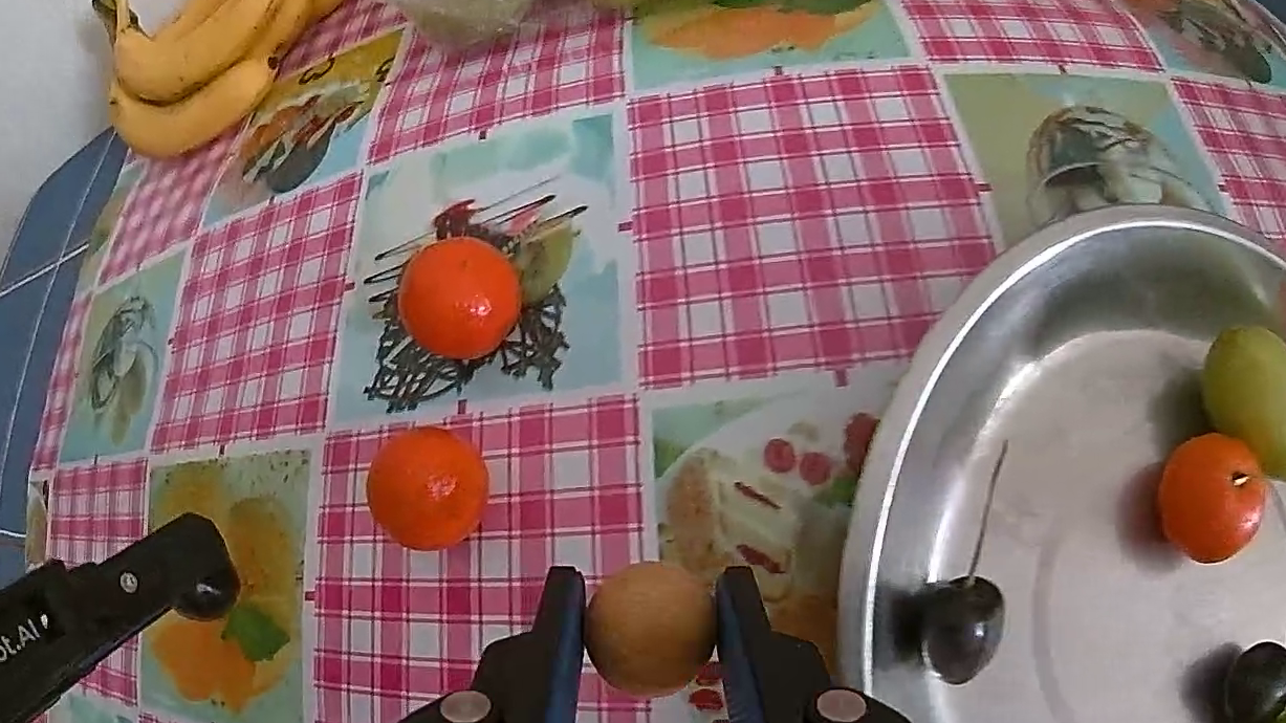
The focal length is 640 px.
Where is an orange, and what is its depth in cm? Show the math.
Position in the image: (427, 479)
Edges: (427, 426), (427, 549)
Size in the image = 549 - 426 = 123 px
True size ~ 3.5 cm
Depth = focal length * true size / size in the image = 640 * 3.5 / 123 = 18.2 cm
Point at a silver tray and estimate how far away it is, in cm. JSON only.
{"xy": [1073, 351], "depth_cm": 16.3}
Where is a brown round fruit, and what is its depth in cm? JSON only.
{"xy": [648, 630], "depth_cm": 10.8}
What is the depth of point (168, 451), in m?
0.242
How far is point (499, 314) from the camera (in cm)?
19.4
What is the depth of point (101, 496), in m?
0.250
